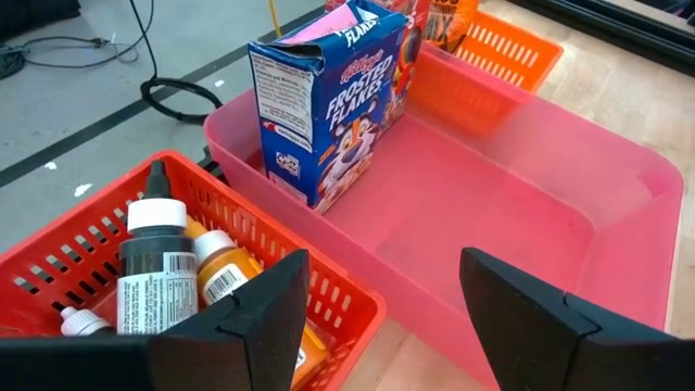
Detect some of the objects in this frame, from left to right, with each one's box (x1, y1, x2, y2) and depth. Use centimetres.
- red plastic basket: [0, 151, 386, 390]; 17.7 cm
- small white-capped bottle: [61, 306, 116, 337]; 17.5 cm
- black paint bottle: [117, 161, 198, 335]; 16.0 cm
- black cable: [129, 0, 223, 125]; 124.5 cm
- orange paint bottle: [185, 216, 329, 390]; 18.5 cm
- pink plastic bin: [205, 46, 683, 388]; 30.4 cm
- blue cereal box: [249, 0, 407, 213]; 16.1 cm
- red snack box: [326, 0, 431, 135]; 28.7 cm
- orange plastic basket: [454, 11, 563, 92]; 34.1 cm

